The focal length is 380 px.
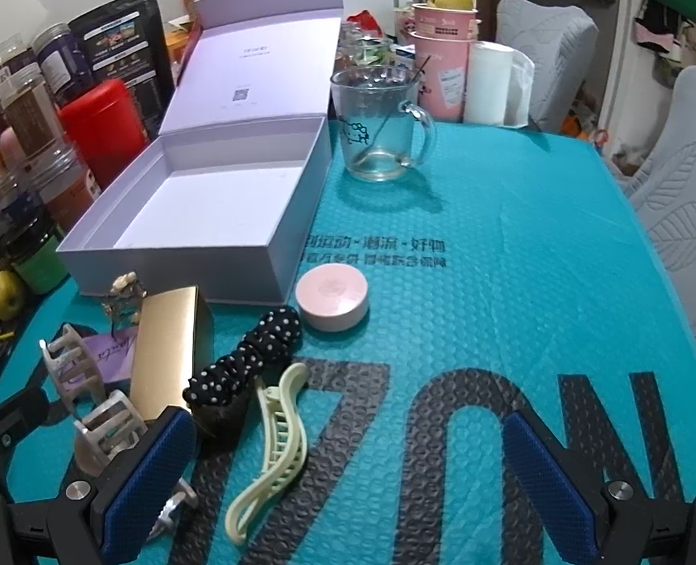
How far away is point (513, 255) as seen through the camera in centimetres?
29.3

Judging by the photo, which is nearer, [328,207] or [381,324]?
[381,324]

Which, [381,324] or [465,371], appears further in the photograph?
[381,324]

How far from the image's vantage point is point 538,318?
0.249 metres

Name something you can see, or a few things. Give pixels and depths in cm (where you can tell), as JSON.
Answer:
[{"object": "gold box", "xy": [169, 352], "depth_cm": 20.8}, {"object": "glass mug", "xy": [382, 133]}, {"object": "black dotted scrunchie", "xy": [248, 358], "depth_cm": 20.9}, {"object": "pink round case", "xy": [333, 297], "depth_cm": 24.9}]

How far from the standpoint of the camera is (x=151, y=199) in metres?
0.404

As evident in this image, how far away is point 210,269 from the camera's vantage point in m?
0.258

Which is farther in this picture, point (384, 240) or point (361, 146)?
point (361, 146)

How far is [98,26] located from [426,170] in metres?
0.503

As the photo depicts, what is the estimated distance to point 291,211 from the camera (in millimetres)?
278

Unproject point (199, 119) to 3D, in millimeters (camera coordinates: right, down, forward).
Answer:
(-183, -203, 406)

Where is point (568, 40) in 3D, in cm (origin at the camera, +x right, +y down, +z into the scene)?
(34.3, -38.5, 42.1)

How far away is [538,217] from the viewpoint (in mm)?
324

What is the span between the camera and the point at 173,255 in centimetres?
25.1

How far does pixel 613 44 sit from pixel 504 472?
214.1 centimetres

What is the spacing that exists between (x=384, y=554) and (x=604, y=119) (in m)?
2.169

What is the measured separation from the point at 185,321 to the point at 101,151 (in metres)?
0.303

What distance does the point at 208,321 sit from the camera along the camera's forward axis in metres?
0.252
